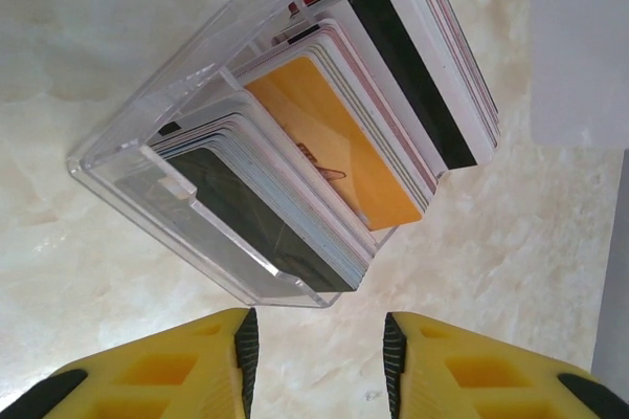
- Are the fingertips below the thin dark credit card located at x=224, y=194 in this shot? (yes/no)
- yes
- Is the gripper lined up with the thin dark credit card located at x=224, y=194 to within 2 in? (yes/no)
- yes
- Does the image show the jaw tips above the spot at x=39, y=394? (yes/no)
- yes
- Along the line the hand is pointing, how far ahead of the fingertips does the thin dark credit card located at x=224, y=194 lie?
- approximately 5 cm
